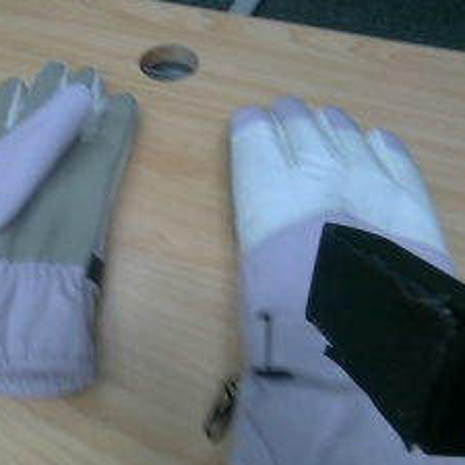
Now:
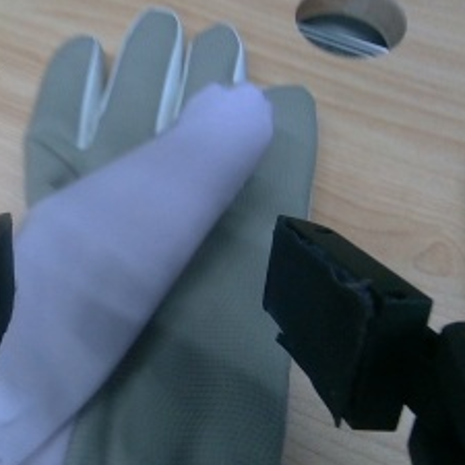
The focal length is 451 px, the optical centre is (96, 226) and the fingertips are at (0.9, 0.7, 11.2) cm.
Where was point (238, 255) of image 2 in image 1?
[85, 168]
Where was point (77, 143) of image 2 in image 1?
[6, 126]
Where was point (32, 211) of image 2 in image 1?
out of view
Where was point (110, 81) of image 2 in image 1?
[26, 97]
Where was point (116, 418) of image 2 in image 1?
[19, 234]
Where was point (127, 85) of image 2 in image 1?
[35, 98]
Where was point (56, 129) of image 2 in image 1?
out of view
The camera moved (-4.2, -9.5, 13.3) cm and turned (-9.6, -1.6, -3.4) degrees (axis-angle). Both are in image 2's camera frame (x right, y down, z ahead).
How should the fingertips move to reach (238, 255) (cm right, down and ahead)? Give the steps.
In image 1: (85, 168)
Lens distortion: small
Without the rotation = (85, 168) rotated by (9.6, 1.6, 3.4) degrees = (103, 89)
Parallax in y = 89 - 255 = -166 px
Pixels from centre = 89 - 226 = -137 px
Depth = (focal length * move down - pixels from centre * move ahead) / parallax = (451 * (-9.5) - (-137) * 13.3) / (-166) = (-4284.5 - (-1822.1)) / (-166) = -2462.4 / (-166) = 14.8 cm
Right of the camera = (x - centre x) * depth / focal length = (238 - 96) * 14.8 / 451 = 4.7 cm
Down from the camera = (y - centre y) * depth / focal length = (255 - 226) * 14.8 / 451 = 1.0 cm
Offset = (right, down, depth) - fingertips = (4.7, 1.0, 14.8) - (0.9, 0.7, 11.2) = (3.8, 0.3, 3.6) cm
Between the fingers? no
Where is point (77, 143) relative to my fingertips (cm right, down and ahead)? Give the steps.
In image 1: (6, 126)
Lens distortion: small
Without the rotation = (6, 126) rotated by (9.6, 1.6, 3.4) degrees = (23, 38)
Parallax in y = 38 - 143 = -105 px
Pixels from centre = 38 - 226 = -188 px
Depth = (focal length * move down - pixels from centre * move ahead) / parallax = (451 * (-9.5) - (-188) * 13.3) / (-105) = (-4284.5 - (-2500.4)) / (-105) = -1784.1 / (-105) = 17.0 cm
Right of the camera = (x - centre x) * depth / focal length = (77 - 96) * 17.0 / 451 = -0.7 cm
Down from the camera = (y - centre y) * depth / focal length = (143 - 226) * 17.0 / 451 = -3.1 cm
Offset = (right, down, depth) - fingertips = (-0.7, -3.1, 17.0) - (0.9, 0.7, 11.2) = (-1.6, -3.8, 5.8) cm
Between the fingers? no
